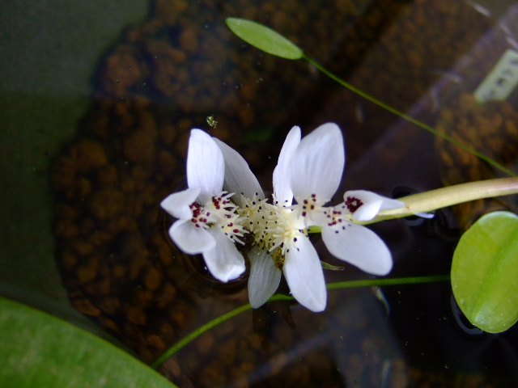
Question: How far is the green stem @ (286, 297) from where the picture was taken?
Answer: 17.6 cm, roughly.

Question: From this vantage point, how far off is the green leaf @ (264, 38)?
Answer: Roughly 19.9 cm.

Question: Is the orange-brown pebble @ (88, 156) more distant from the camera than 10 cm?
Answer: Yep

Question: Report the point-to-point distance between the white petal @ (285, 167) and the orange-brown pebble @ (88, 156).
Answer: 6.4 cm or so.

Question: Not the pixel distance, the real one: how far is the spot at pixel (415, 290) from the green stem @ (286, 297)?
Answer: Just about 3.8 cm.

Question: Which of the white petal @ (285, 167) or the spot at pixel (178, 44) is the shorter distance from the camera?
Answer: The white petal @ (285, 167) sits closer.

